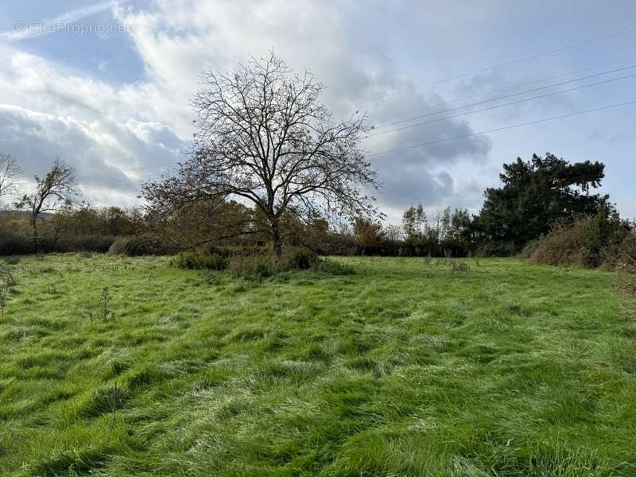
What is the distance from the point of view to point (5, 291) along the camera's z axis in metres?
10.5

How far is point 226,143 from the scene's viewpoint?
16.3 m

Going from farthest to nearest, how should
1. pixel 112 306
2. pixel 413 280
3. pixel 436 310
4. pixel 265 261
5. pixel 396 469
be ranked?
pixel 265 261
pixel 413 280
pixel 112 306
pixel 436 310
pixel 396 469

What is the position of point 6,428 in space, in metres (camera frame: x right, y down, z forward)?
(-2.79, 1.70, 3.54)

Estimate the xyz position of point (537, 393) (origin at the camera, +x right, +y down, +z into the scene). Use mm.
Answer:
(1962, 1387, 3518)

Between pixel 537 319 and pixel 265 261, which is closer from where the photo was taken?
pixel 537 319

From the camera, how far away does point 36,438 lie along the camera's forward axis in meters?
3.35

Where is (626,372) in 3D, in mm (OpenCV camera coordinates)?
(3077, 1334, 3926)

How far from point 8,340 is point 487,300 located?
9005mm

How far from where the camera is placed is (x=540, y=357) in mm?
4516

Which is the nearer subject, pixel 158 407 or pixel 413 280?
pixel 158 407

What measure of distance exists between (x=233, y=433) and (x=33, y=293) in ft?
33.6

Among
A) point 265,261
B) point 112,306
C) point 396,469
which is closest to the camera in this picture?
point 396,469

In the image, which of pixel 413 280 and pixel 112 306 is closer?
pixel 112 306

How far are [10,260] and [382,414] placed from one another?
87.6 ft

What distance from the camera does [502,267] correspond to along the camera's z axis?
18359 millimetres

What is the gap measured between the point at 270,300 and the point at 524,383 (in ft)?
20.8

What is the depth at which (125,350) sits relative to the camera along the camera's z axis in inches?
224

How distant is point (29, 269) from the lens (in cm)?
1716

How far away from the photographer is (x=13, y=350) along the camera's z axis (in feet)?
19.5

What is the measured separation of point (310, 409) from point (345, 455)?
753 millimetres

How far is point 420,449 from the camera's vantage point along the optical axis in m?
2.66

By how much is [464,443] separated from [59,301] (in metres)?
9.96
